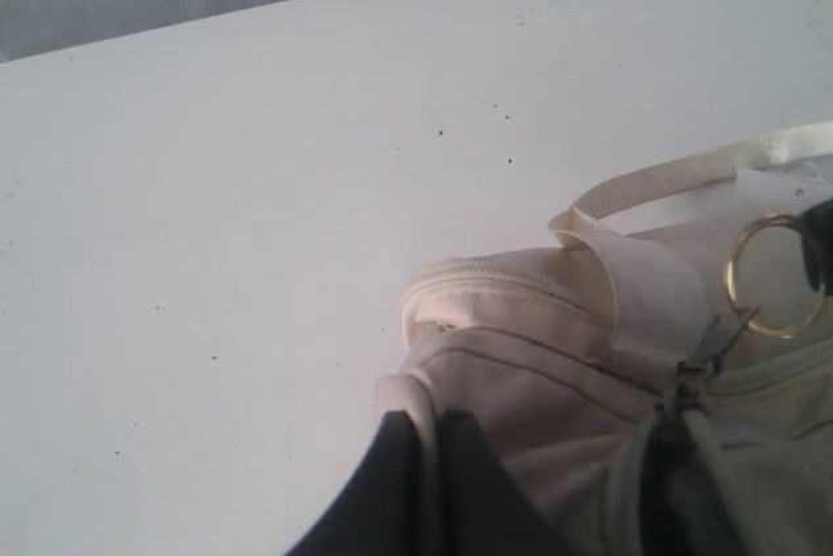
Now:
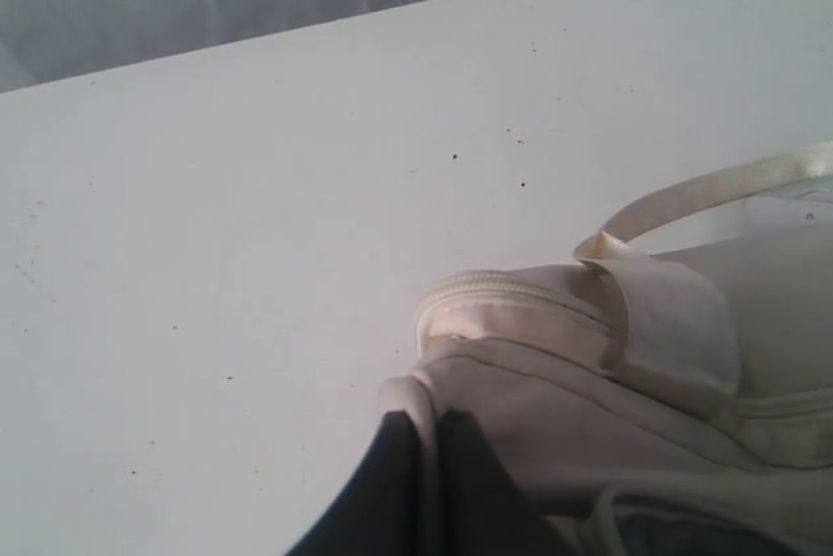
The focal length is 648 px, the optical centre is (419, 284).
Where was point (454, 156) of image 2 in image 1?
[440, 133]
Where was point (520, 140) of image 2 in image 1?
[506, 118]
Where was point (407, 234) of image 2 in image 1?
[391, 213]
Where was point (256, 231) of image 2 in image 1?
[239, 210]
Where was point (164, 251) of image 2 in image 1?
[145, 230]
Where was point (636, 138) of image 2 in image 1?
[623, 115]
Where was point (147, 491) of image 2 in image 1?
[130, 472]
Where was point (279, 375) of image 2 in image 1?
[262, 355]
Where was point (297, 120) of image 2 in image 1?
[280, 97]
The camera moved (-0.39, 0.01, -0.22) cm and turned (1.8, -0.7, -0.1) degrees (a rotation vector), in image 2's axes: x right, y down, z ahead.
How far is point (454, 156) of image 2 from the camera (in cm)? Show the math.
Same point in image 1: (440, 133)
Lens distortion: small
Corrected for the turn = (440, 133) rotated by (-1.8, 0.7, 0.1) degrees = (448, 154)
Parallax in x = 448 - 454 = -6 px, too small to triangulate
Estimated depth ~ 41.4 cm
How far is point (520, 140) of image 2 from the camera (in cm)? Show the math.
Same point in image 1: (506, 118)
Lens distortion: small
Corrected for the turn = (506, 118) rotated by (-1.8, 0.7, 0.1) degrees = (514, 139)
Parallax in x = 514 - 520 = -6 px, too small to triangulate
Estimated depth ~ 41.7 cm
